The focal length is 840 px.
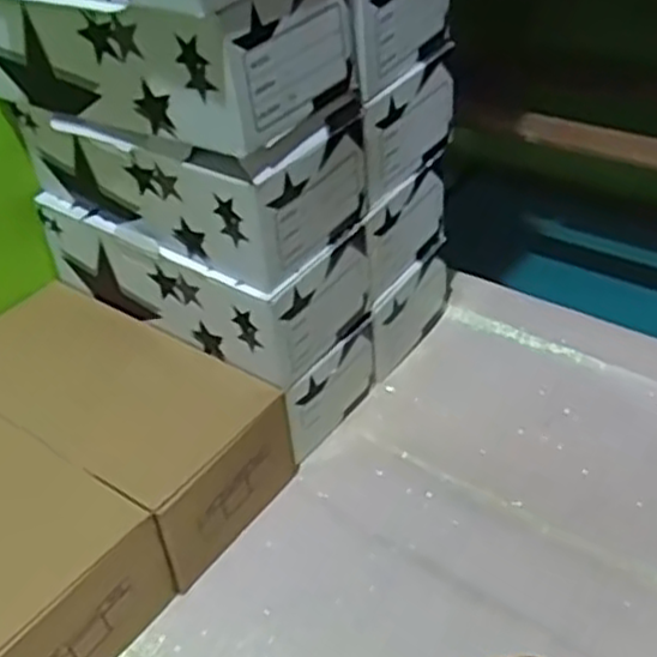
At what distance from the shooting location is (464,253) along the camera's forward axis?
123.7 cm

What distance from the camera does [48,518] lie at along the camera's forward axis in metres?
0.573

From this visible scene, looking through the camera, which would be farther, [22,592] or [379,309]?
[379,309]

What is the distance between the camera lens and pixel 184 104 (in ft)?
1.735

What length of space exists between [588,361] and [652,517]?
0.171 m

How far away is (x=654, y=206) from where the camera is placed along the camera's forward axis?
3.893 ft

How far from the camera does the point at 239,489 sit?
638 millimetres

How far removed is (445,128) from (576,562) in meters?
0.364

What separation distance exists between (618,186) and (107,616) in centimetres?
94.7

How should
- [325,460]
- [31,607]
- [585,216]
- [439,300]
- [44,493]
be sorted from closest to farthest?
[31,607]
[44,493]
[325,460]
[439,300]
[585,216]

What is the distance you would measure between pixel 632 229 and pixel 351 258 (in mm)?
663

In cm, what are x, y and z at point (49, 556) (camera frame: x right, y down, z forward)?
(-18.2, 14.9, 55.1)

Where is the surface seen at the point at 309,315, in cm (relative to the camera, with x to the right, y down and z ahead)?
(-1.4, -1.0, 63.8)

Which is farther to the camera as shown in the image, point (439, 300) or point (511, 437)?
point (439, 300)

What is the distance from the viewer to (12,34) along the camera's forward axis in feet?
1.967

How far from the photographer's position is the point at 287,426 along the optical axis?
0.666 meters

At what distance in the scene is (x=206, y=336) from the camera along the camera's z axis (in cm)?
67.2

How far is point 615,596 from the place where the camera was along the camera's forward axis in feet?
1.965

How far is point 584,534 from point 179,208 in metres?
0.392

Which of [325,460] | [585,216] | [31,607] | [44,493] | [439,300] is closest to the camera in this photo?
[31,607]

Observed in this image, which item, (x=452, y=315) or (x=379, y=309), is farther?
(x=452, y=315)

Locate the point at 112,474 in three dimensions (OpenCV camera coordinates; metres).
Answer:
(-0.152, 0.102, 0.593)

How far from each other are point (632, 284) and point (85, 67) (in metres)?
0.803
